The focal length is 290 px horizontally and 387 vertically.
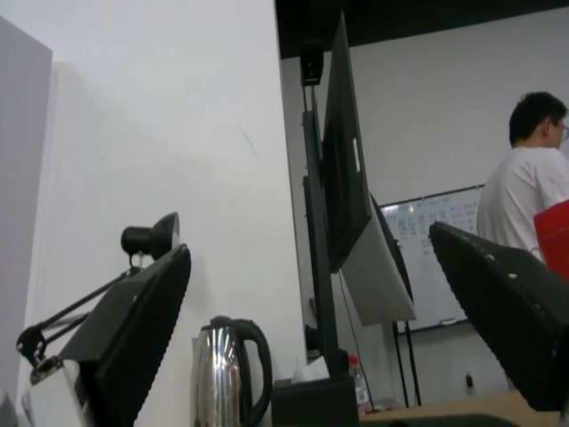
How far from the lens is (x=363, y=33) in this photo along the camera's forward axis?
3573 millimetres

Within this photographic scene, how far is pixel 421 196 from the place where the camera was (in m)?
3.025

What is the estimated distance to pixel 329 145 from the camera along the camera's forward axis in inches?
45.91

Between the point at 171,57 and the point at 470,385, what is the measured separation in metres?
3.044

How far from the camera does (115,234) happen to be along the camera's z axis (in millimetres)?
960

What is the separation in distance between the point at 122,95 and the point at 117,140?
137mm

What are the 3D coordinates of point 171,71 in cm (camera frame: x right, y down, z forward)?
(-41.8, -40.5, 106.8)

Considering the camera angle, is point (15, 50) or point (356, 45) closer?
point (15, 50)

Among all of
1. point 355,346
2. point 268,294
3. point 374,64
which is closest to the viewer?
point 268,294

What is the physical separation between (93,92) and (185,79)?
0.355m

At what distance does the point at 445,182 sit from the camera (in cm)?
305.0

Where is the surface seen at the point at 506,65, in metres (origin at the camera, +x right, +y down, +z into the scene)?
(2.599, -1.326, 3.338)

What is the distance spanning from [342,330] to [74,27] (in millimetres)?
2596

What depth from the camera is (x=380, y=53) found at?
139.54 inches

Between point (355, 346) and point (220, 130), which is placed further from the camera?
point (355, 346)

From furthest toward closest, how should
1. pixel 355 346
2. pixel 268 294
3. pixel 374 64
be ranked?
pixel 374 64 → pixel 355 346 → pixel 268 294

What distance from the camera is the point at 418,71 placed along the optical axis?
3430 millimetres

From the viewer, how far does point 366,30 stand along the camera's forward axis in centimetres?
356.7

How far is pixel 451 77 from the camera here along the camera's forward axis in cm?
336.6

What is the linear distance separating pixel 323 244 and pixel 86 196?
840 mm

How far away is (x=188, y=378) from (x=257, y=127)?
638 mm

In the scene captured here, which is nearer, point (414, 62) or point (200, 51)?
point (200, 51)

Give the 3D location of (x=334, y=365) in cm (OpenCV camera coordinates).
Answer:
(16.4, 36.2, 93.9)
